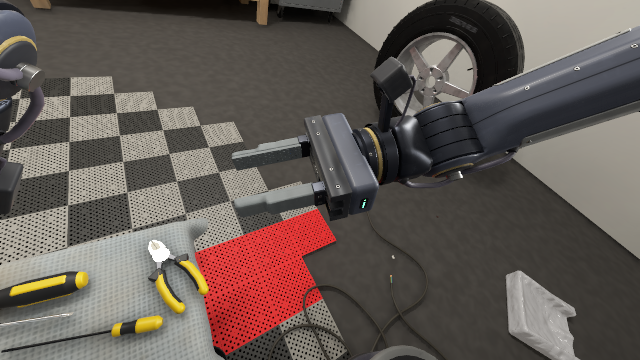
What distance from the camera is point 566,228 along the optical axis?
128.5 cm

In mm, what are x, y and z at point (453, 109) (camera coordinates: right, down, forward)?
(141, -74, 249)

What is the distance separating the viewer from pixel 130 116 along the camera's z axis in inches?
40.66

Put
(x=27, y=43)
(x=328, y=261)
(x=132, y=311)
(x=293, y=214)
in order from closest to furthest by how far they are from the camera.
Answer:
(x=27, y=43), (x=132, y=311), (x=328, y=261), (x=293, y=214)

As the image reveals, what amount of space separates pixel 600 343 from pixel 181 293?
1448 mm

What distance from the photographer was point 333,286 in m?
0.769

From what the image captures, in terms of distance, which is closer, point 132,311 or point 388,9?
point 132,311

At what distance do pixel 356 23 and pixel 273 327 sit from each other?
279.5 cm

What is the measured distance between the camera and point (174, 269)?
0.395 metres

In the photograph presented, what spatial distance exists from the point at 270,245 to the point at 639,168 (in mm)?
1826

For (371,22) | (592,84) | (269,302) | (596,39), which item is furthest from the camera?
(371,22)

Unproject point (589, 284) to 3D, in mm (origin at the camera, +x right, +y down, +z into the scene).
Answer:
(1218, 472, 1067)

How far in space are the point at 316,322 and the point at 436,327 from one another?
0.412 metres

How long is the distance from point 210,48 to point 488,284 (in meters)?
2.025

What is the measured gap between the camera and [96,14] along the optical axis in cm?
151.6

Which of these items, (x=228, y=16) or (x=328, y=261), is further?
(x=228, y=16)

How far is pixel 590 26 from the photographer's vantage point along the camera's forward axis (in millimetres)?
1199

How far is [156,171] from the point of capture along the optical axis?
888 millimetres

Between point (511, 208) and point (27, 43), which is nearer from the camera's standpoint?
point (27, 43)

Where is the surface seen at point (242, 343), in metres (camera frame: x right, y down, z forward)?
(-0.205, 0.433, 0.625)

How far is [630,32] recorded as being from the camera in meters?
0.200

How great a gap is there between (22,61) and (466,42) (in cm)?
129.6

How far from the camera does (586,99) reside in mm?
200
